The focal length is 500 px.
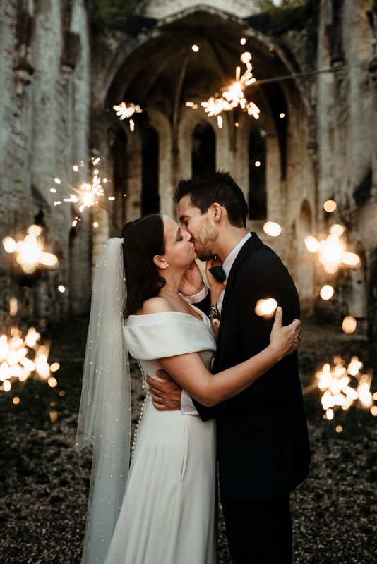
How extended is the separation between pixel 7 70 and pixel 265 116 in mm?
12625

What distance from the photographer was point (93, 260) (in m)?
15.6

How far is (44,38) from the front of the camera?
1159cm

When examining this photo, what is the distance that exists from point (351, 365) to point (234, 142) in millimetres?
13468

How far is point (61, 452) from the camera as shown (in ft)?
15.6

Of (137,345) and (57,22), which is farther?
(57,22)

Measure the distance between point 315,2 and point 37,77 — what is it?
841cm

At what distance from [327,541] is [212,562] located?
56.8 inches

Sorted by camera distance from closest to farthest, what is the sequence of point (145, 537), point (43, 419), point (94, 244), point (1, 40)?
point (145, 537) < point (43, 419) < point (1, 40) < point (94, 244)

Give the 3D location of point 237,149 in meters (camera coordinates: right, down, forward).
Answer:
(1.93, -5.24, 19.52)

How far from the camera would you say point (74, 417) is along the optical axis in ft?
19.0

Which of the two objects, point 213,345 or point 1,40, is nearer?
point 213,345

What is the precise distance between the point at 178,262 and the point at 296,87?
1561cm

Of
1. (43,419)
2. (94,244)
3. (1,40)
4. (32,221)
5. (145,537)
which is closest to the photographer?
(145,537)

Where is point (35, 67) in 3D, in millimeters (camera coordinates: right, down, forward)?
(-3484, -4900, 11289)

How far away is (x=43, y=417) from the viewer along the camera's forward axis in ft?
18.7

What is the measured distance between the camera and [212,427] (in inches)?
83.4

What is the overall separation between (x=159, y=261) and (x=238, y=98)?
1.41 metres

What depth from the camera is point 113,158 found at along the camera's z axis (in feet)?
61.6

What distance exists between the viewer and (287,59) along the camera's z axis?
15445mm

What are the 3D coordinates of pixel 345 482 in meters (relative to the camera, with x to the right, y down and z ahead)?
(1.29, 1.64, 4.05)

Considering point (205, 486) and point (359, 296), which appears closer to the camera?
point (205, 486)

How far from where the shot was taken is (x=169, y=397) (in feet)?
6.82
